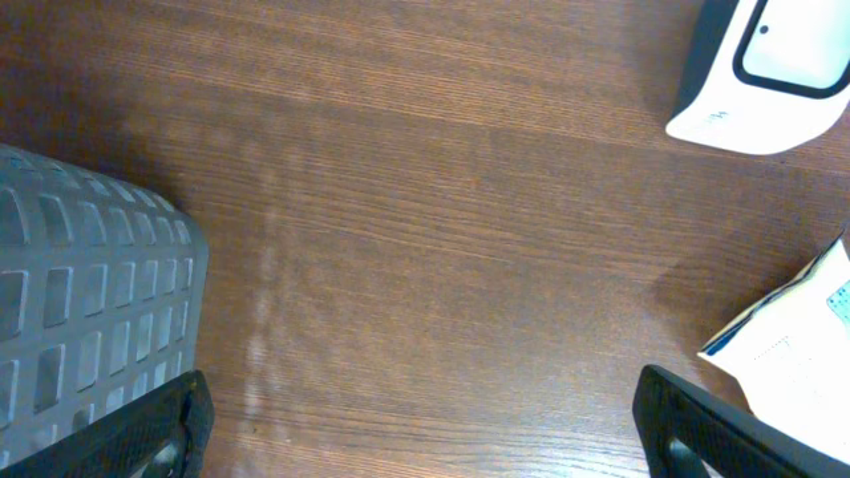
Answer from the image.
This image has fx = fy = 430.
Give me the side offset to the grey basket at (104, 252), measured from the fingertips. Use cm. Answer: left: 15.7
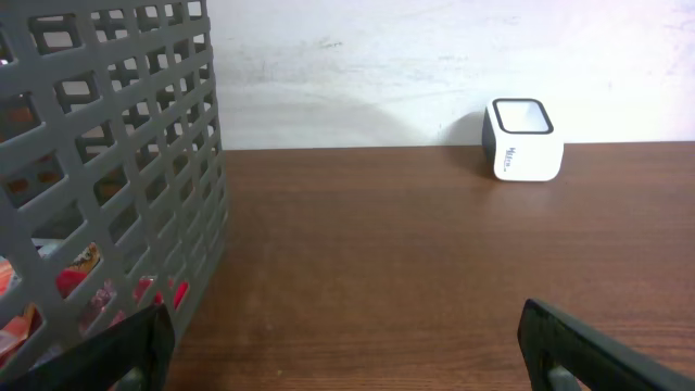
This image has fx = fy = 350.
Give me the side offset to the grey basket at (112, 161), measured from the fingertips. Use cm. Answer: left: 11.4
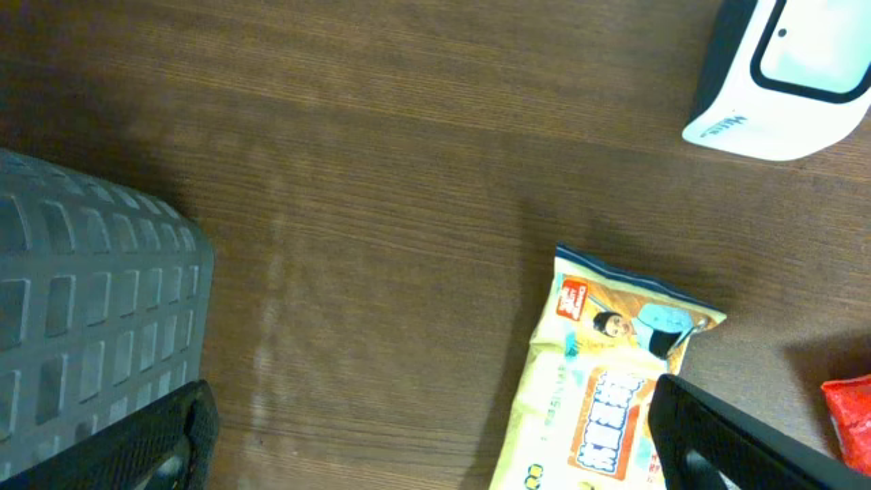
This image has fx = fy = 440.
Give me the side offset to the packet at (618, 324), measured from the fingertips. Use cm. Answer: right: 12.7
